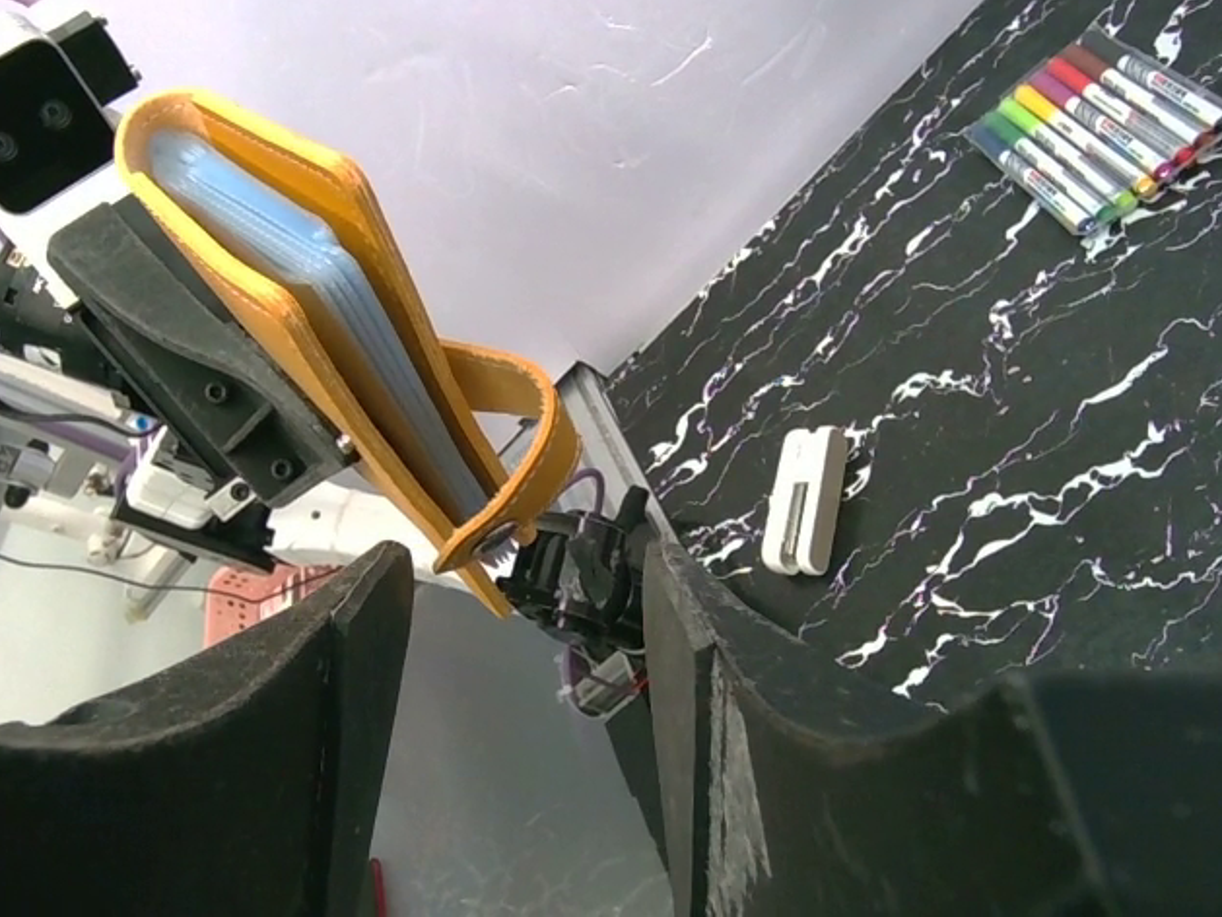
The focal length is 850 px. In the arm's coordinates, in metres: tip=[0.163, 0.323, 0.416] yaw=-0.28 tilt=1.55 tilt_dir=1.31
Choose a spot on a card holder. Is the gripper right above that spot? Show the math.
Card holder: pixel (288, 325)
Spot straight below the gripper: (1169, 886)
Error right in the picture ≈ 0.006 m (measured parallel to the ground, though from here the point appears left of the landing spot)
Error up in the picture ≈ 0.015 m
Picture right, in the arm's axes = (cos(yaw), sin(yaw)) = (cos(-0.28), sin(-0.28)) = (0.961, -0.276)
Picture up, in the arm's axes = (-sin(yaw), cos(yaw)) = (0.276, 0.961)
Move = error right × picture right + error up × picture up = 0.006 × (0.961, -0.276) + 0.015 × (0.276, 0.961) = (0.010, 0.013) m
Goal = tip + move = (0.163, 0.323) + (0.010, 0.013) = (0.173, 0.336) m
Length of the move = √(0.010² + 0.013²) = 0.016 m
Lined up (within 0.02 m)? 0.016 < 0.02, so yes
